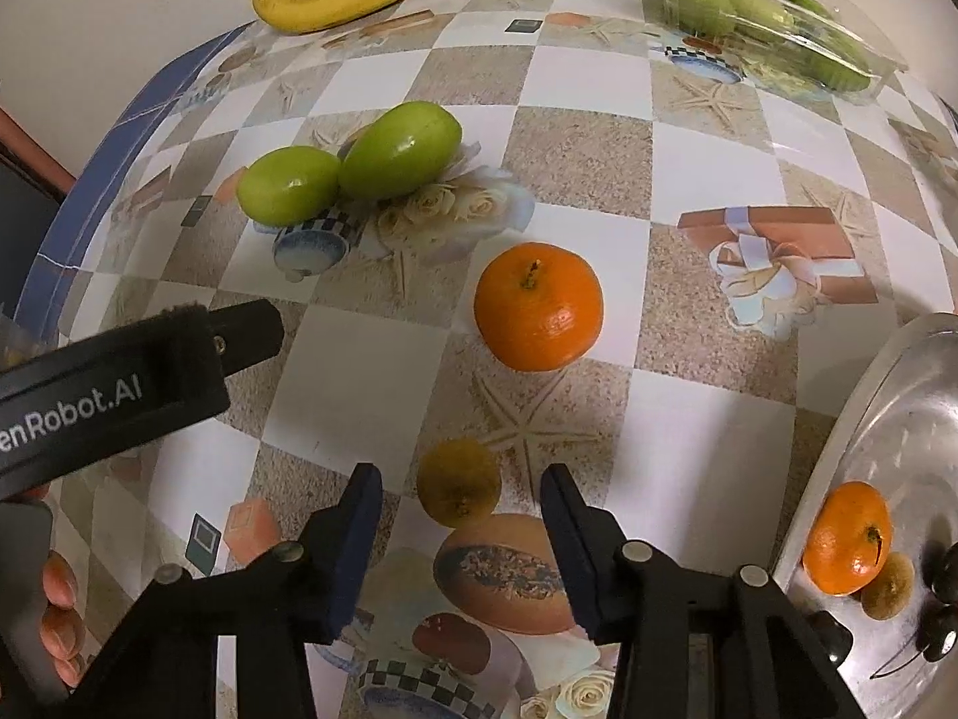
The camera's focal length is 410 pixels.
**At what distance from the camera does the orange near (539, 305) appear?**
I'd say 0.108 meters.

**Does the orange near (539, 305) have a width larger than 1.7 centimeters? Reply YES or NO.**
YES

